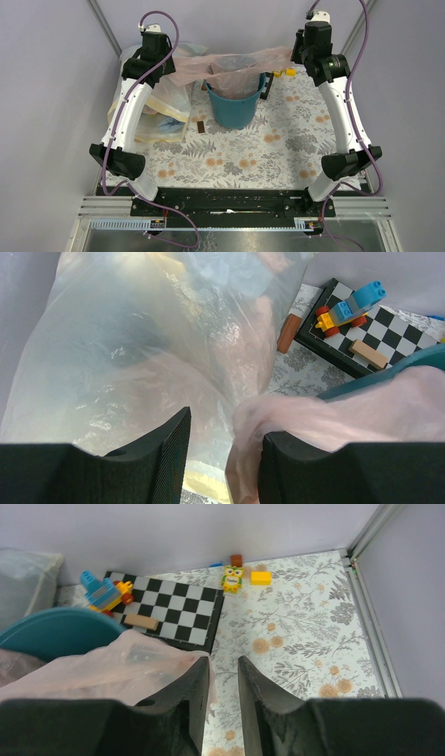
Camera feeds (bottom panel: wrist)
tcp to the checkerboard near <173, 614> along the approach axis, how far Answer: It's 29.8 centimeters.
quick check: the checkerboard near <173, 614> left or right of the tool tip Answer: From what I can see, left.
